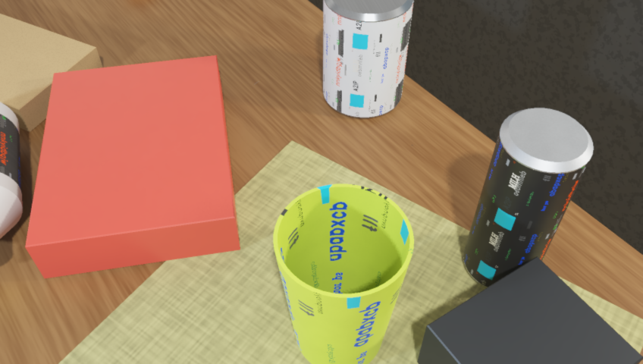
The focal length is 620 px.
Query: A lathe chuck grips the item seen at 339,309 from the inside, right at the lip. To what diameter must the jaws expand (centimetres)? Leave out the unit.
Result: 7
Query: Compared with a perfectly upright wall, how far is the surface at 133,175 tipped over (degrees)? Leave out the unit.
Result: 90
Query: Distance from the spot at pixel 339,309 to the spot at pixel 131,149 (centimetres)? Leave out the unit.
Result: 24
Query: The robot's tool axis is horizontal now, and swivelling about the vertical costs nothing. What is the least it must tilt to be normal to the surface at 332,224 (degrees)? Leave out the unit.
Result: 5
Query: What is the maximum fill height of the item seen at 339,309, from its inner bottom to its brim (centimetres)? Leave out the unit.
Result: 11
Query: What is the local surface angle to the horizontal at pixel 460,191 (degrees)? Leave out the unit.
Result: 0
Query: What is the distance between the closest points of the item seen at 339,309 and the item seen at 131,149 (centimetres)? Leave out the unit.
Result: 7
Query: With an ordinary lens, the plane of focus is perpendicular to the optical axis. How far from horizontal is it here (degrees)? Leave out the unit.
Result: 41
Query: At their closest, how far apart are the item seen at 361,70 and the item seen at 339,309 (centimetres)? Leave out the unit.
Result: 17
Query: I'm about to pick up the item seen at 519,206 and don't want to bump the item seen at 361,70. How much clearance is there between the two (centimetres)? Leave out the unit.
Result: 15
